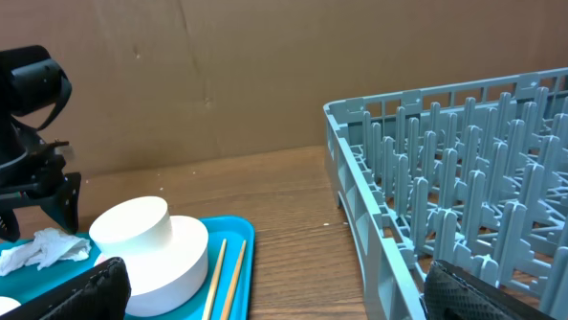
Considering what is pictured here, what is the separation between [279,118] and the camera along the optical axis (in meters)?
0.61

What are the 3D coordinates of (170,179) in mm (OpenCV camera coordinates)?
(-217, 38, 587)

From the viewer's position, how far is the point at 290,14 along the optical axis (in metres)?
0.53

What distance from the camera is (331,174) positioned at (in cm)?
47.5

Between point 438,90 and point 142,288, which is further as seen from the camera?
point 438,90

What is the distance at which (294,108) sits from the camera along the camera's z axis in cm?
59.9

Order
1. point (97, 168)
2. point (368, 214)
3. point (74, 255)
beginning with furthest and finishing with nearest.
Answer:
point (97, 168) > point (74, 255) > point (368, 214)

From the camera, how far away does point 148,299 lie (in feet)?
0.92

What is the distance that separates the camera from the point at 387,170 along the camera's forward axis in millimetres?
412

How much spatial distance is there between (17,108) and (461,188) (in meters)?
0.48

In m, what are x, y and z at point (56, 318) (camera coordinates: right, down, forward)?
(-0.048, 0.034, 0.064)

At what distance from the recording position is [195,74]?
56.7 centimetres

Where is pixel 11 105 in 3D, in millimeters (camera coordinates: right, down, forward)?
(-285, -57, 314)

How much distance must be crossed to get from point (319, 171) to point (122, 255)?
0.34 m

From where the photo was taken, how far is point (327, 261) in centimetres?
34.5

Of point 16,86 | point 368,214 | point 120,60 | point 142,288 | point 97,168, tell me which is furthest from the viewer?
point 97,168

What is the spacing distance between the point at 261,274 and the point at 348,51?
40.9 centimetres

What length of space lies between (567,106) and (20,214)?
2.980 feet

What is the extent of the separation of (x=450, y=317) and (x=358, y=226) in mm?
215

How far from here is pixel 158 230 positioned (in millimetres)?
297

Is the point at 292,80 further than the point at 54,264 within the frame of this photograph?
Yes

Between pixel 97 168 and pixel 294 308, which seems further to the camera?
pixel 97 168

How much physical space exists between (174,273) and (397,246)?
7.89 inches
